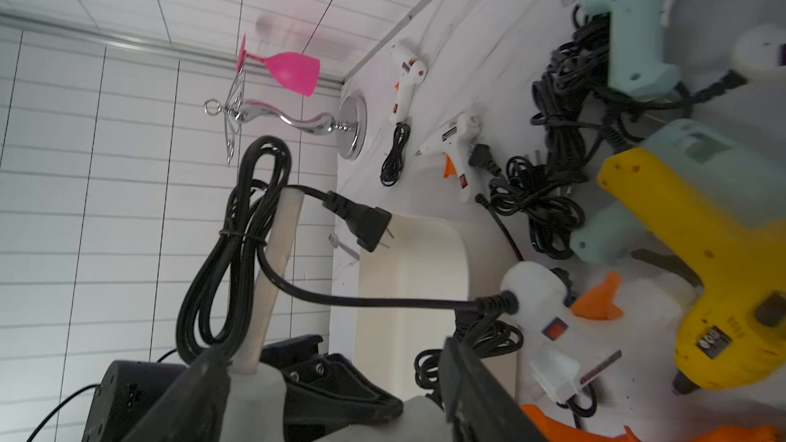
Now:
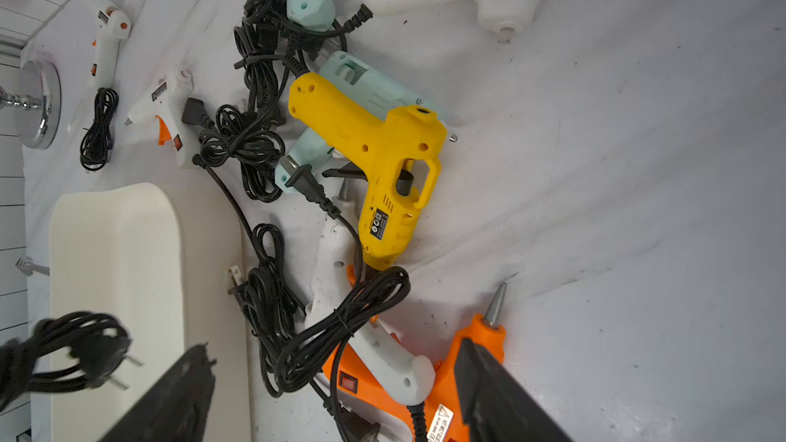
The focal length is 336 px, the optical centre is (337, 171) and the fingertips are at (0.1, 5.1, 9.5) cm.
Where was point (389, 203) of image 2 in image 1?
[737, 327]
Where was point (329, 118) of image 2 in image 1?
[657, 207]
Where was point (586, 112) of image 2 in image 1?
out of view
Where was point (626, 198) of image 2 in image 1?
out of view
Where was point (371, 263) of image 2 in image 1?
[690, 376]
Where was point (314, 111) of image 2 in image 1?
[635, 193]
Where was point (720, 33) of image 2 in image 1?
out of view
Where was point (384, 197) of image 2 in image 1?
[730, 318]
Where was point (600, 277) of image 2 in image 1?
out of view
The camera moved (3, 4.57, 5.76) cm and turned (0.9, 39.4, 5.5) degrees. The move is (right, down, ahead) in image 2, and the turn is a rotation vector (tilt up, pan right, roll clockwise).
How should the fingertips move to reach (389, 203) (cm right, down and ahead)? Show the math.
Same point in image 1: (737, 327)
Lens distortion: small, but non-square pixels can throw off triangulation
Depth by eye ~ 20.5 cm
Right of the camera ~ 3.2 cm
Down from the camera ~ 1.8 cm
Offset = (right, down, depth) - fingertips = (3.2, 1.8, 20.5) - (0.1, 5.1, 9.5) = (3.1, -3.3, 11.0) cm
Between the fingers? no
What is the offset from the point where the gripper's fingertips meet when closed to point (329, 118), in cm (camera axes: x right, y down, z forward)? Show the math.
Same point in image 1: (657, 207)
Lens distortion: small, but non-square pixels can throw off triangulation
Depth by eye ~ 22.1 cm
Right of the camera ~ -0.5 cm
Down from the camera ~ -3.3 cm
Offset = (right, down, depth) - fingertips = (-0.5, -3.3, 22.1) - (0.1, 5.1, 9.5) = (-0.6, -8.4, 12.6) cm
Between the fingers? no
